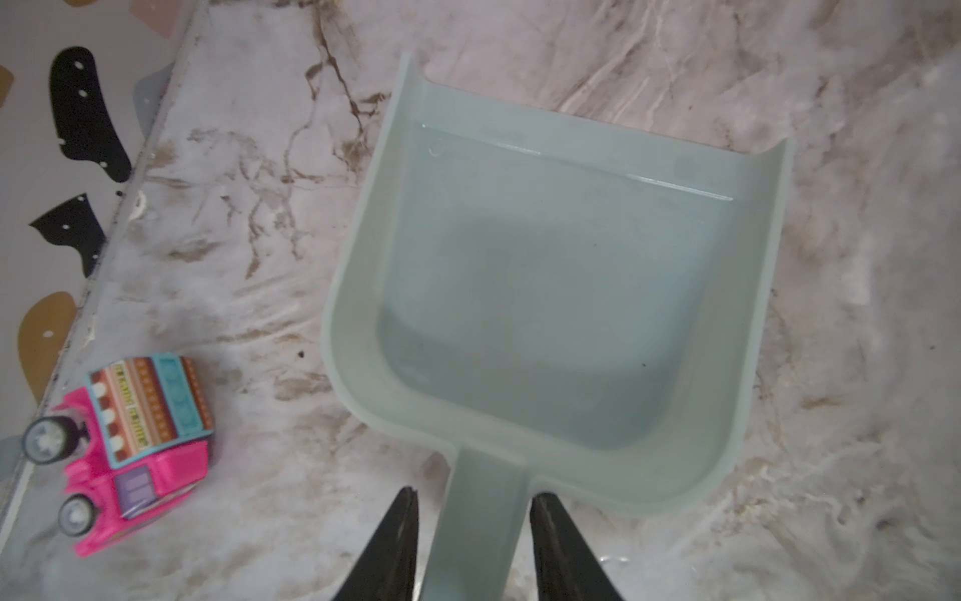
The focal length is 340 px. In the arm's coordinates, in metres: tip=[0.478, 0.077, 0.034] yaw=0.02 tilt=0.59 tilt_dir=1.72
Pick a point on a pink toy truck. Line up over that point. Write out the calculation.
Pink toy truck: pixel (135, 441)
Where the gripper would land: (471, 512)
Error right in the image ≈ -0.102 m
Error up in the image ≈ 0.016 m
Image right, in the arm's axes = (cos(yaw), sin(yaw)) = (cos(0.02), sin(0.02)) = (1.000, 0.020)
Image up, in the arm's axes = (-sin(yaw), cos(yaw)) = (-0.020, 1.000)
Move = error right · image right + error up · image up = -0.102 · (1.000, 0.020) + 0.016 · (-0.020, 1.000) = (-0.102, 0.014) m
New position = tip + move = (0.478, 0.077) + (-0.102, 0.014) = (0.376, 0.091) m
Distance to move = √((-0.102)² + 0.014²) = 0.103 m
Already lined up (within 0.02 m)? 0.103 ≥ 0.02, so no
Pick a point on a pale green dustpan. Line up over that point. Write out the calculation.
Pale green dustpan: pixel (561, 311)
Where the gripper would land: (471, 512)
Error right in the image ≈ 0.030 m
Error up in the image ≈ 0.054 m
Image right, in the arm's axes = (cos(yaw), sin(yaw)) = (cos(0.02), sin(0.02)) = (1.000, 0.020)
Image up, in the arm's axes = (-sin(yaw), cos(yaw)) = (-0.020, 1.000)
Move = error right · image right + error up · image up = 0.030 · (1.000, 0.020) + 0.054 · (-0.020, 1.000) = (0.029, 0.055) m
New position = tip + move = (0.478, 0.077) + (0.029, 0.055) = (0.507, 0.132) m
Distance to move = √(0.029² + 0.055²) = 0.062 m
Already lined up (within 0.02 m)? 0.062 ≥ 0.02, so no
